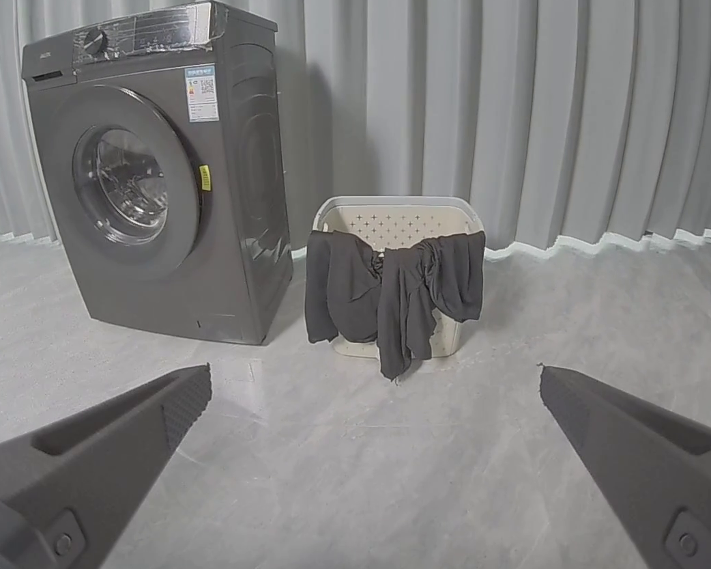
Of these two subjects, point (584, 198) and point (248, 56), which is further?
point (584, 198)

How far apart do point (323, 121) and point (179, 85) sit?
596 mm

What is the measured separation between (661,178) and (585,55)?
64.8 cm

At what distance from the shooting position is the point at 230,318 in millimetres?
904

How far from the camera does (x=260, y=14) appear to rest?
35.85 inches

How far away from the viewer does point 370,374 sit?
2.898ft

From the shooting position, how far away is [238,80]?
2.169 feet

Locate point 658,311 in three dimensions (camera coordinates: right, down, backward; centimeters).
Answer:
(97.4, 14.3, -95.2)

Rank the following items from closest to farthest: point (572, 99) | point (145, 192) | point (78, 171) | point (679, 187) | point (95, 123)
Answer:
point (95, 123) < point (78, 171) < point (145, 192) < point (572, 99) < point (679, 187)

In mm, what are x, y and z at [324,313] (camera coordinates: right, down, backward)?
(-68, 65, -799)

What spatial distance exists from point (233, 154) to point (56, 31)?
120.3cm

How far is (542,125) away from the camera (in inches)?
42.46

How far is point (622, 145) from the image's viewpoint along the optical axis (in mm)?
1067

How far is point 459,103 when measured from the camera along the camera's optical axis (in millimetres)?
1019

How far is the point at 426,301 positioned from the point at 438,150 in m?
0.651

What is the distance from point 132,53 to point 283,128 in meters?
0.591

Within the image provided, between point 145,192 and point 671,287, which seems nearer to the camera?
point 145,192

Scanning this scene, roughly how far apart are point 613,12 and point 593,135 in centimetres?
46.5

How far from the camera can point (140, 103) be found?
1.910ft

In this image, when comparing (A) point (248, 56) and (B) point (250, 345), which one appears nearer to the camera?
(A) point (248, 56)

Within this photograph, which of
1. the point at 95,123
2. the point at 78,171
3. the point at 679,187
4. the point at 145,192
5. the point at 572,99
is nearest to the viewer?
the point at 95,123

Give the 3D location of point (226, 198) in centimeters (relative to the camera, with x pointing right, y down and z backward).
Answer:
(-27.8, -17.5, -71.9)

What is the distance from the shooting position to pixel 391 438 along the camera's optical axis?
0.735 m
